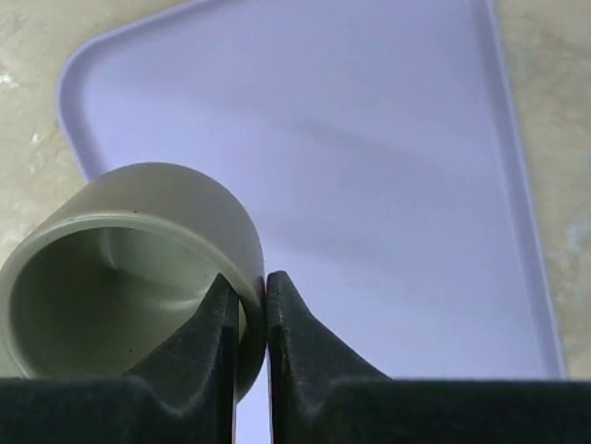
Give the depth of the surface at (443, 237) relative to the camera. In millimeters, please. 316 millimetres
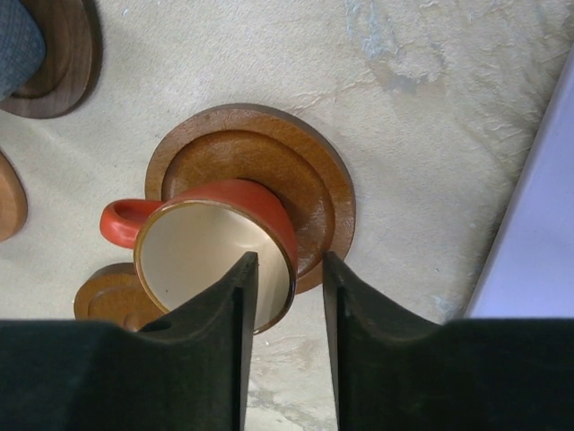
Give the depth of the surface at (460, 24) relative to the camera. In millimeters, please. 132 millimetres
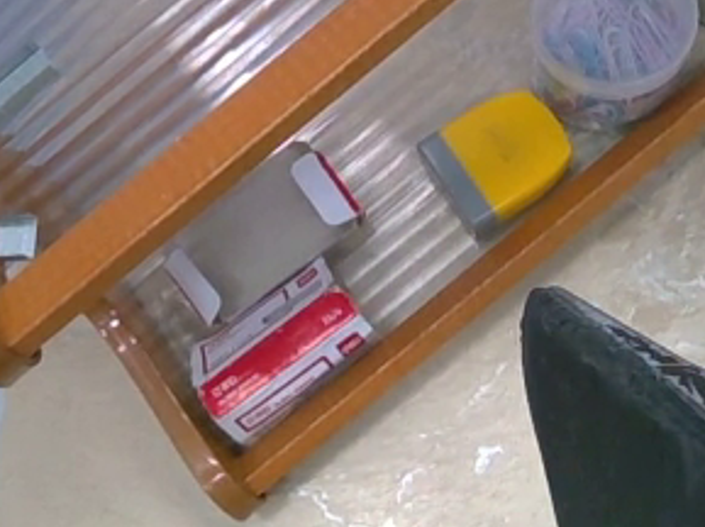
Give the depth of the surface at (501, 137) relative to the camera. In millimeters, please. 381 millimetres
